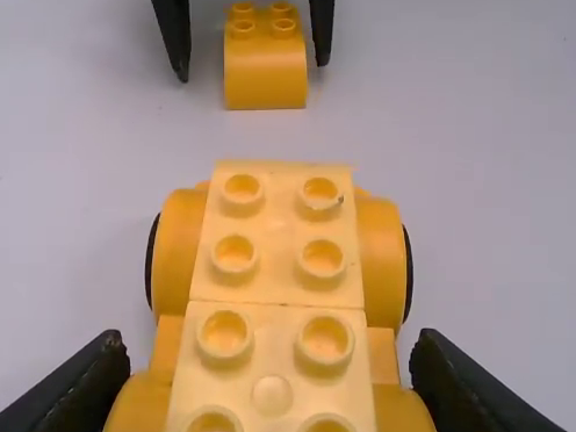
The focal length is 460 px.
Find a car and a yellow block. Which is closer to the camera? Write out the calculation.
Car: pixel (280, 247), depth ~ 8.7 cm
Yellow block: pixel (265, 73), depth ~ 17.4 cm
Compare the depths: 8.7 < 17.4
Answer: car
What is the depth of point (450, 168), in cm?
15.9
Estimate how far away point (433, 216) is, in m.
0.145
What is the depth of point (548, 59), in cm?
20.8
